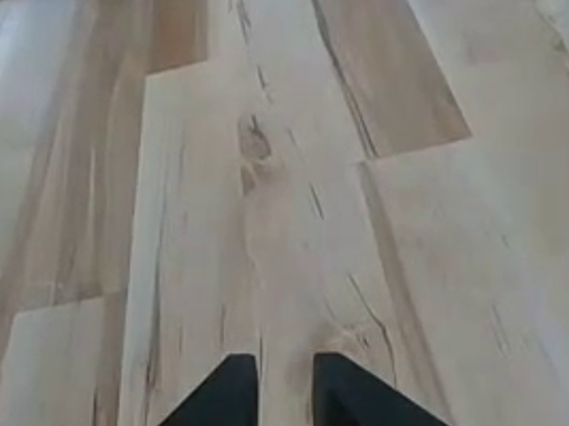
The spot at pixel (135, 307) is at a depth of 235 millimetres.
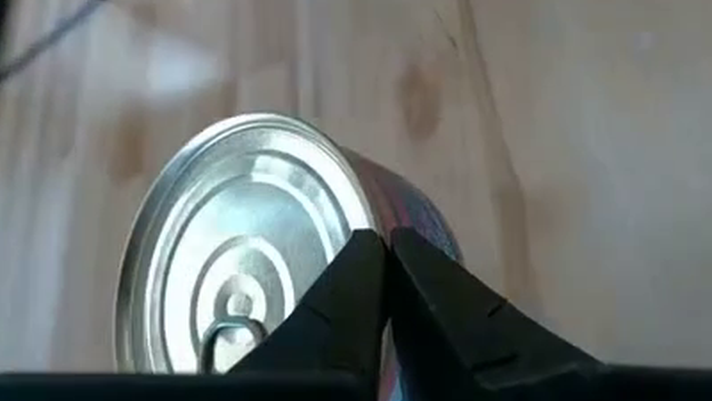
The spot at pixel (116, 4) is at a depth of 436 millimetres.
